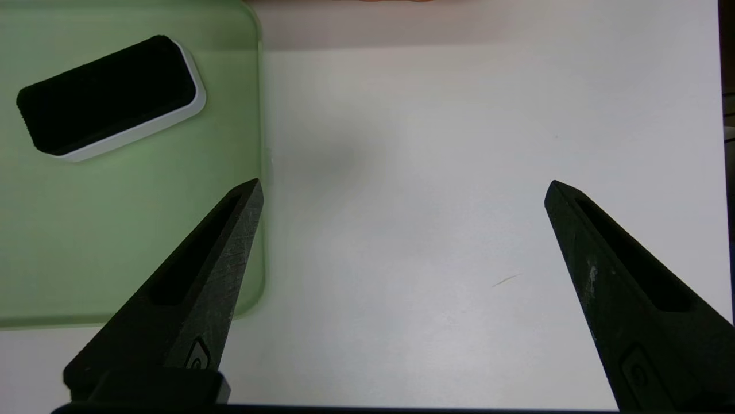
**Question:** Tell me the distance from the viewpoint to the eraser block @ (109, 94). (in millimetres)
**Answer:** 282 millimetres from the camera.

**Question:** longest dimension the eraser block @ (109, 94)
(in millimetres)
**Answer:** 133 millimetres, roughly.

